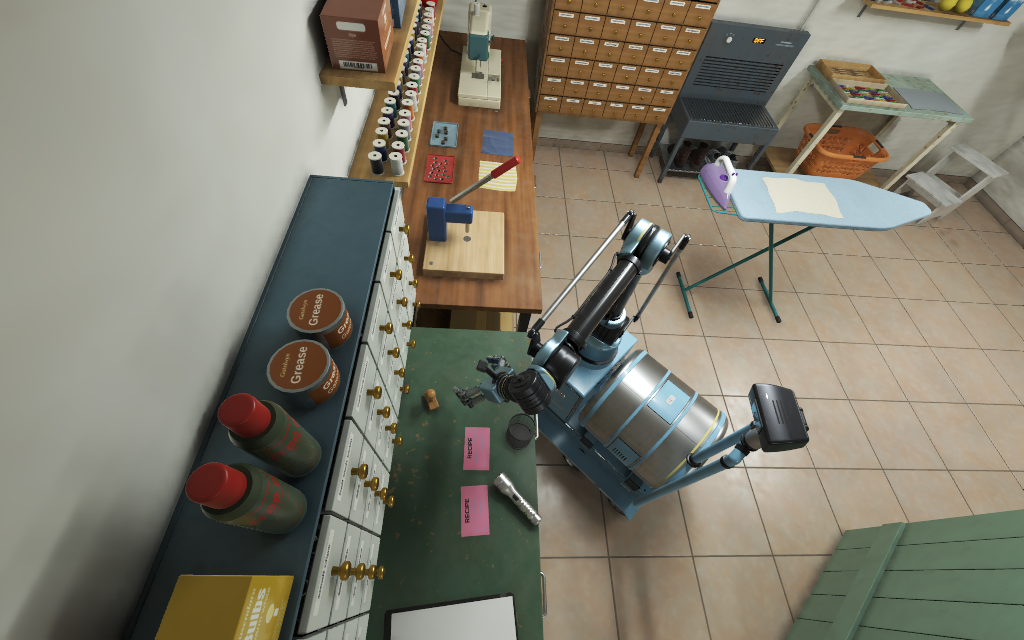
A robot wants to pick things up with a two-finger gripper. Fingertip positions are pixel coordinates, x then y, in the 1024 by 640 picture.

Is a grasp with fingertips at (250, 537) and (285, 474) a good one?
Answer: No

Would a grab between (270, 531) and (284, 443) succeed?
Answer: No

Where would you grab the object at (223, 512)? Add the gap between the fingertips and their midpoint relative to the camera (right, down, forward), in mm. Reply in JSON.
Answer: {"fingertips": [[206, 521], [247, 460]], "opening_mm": 55, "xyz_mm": [-261, 155, 367]}

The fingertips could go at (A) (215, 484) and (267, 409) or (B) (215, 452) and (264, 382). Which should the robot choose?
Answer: B

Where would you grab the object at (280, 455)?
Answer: [[217, 437], [283, 402]]

